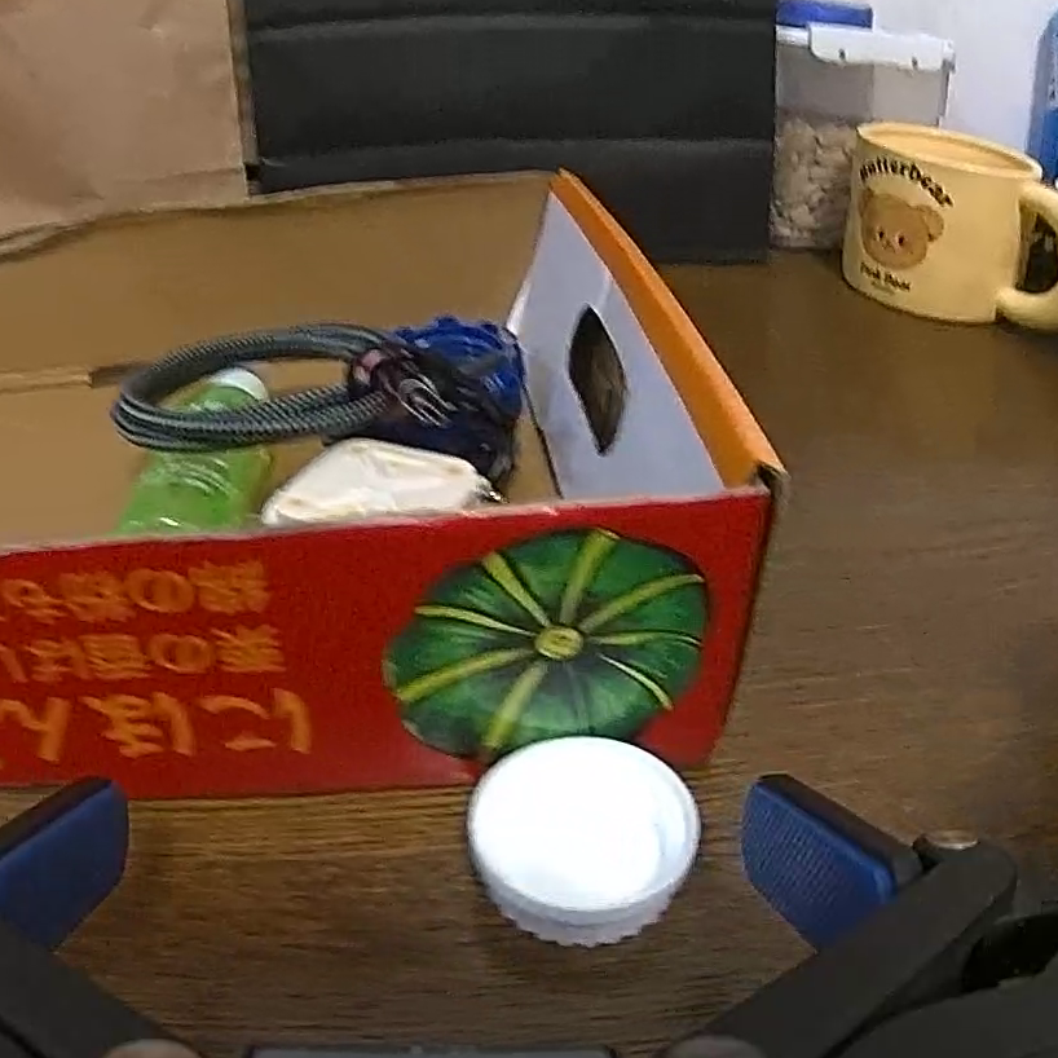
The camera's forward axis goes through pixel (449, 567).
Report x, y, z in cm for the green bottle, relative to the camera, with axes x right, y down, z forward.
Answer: (-6.4, -1.4, 23.7)
